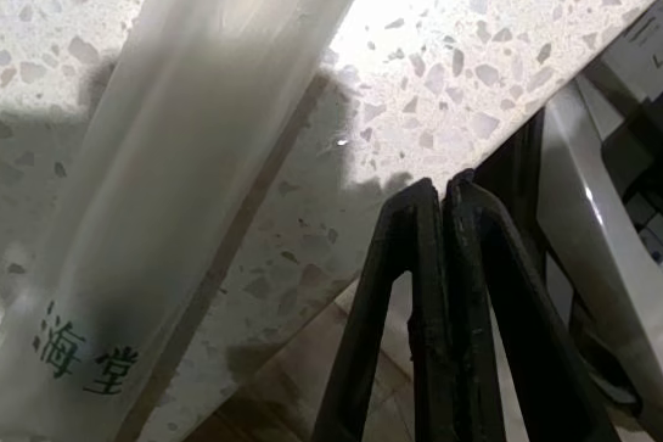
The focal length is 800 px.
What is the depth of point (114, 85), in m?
0.141
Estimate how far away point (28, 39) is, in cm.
14.5
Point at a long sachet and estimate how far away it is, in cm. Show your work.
Pixel: (180, 127)
Endpoints: (113, 74), (272, 154)
Span in pixels = sqrt((272 - 113)^2 + (154 - 74)^2) = 178 px
Actual span: about 3.2 cm
Depth = focal length * actual span / span in pixels = 800 * 3.2 / 178 = 14.4 cm
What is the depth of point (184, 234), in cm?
14.1
